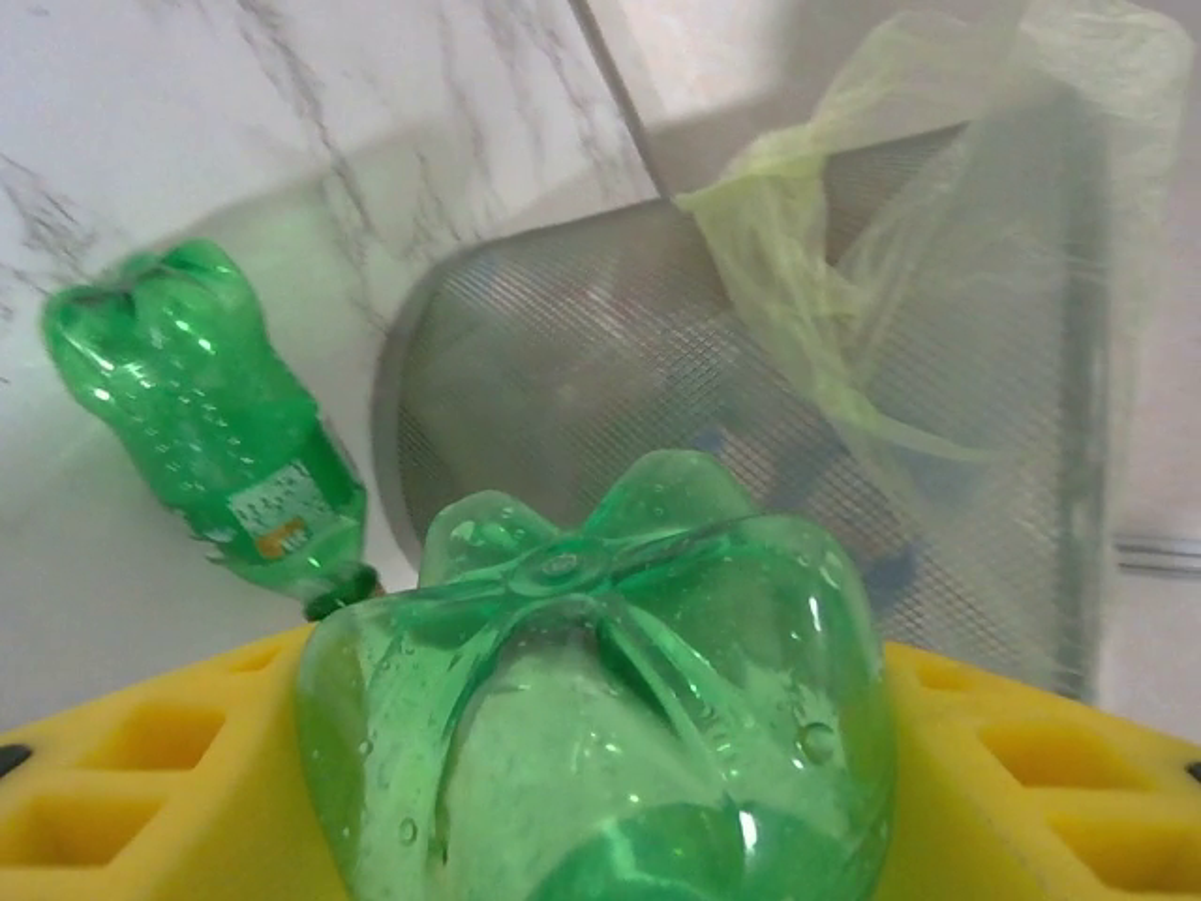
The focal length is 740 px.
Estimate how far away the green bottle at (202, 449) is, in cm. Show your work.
True size ≈ 5.5 cm
Edge pixels: (147, 480), (306, 392)
Size in pixels = √((306 − 147)² + (480 − 392)²) = 182 px
Distance from the camera = focal length × true size / size in pixels = 740 × 5.5 / 182 = 22.4 cm
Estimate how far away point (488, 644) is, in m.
0.070
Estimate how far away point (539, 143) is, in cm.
44.5
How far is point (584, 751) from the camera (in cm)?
6.4
